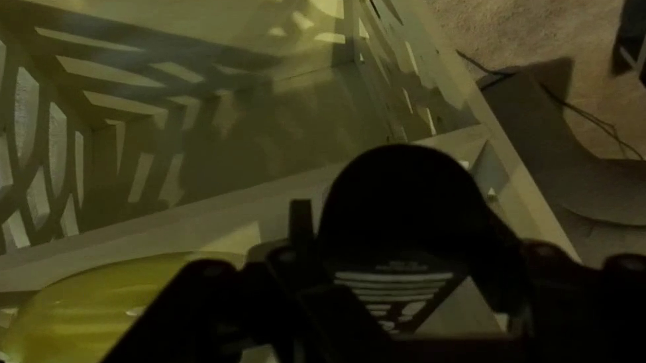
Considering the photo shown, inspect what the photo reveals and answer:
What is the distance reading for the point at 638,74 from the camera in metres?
1.511

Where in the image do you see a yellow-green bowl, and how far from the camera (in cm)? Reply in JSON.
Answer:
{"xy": [97, 318], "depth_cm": 38.8}

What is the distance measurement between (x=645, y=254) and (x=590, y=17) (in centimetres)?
69.6

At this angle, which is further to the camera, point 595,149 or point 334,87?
point 595,149

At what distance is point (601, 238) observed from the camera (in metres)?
1.272

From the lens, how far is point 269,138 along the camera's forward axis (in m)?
0.631

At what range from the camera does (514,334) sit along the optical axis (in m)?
0.103

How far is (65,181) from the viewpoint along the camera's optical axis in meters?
0.530

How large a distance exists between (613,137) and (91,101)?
211.1 cm

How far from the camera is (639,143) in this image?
7.298 ft

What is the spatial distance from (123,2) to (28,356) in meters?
0.359

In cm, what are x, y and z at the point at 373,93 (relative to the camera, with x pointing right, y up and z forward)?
(6.4, 11.5, 62.8)

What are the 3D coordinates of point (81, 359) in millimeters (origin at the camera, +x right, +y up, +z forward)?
(-217, -160, 431)

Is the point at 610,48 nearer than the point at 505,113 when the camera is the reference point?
No

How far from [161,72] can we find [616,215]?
1.177 metres

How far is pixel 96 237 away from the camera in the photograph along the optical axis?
0.306 meters

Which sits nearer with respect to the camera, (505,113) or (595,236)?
(595,236)

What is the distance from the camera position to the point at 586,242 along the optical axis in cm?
127.6
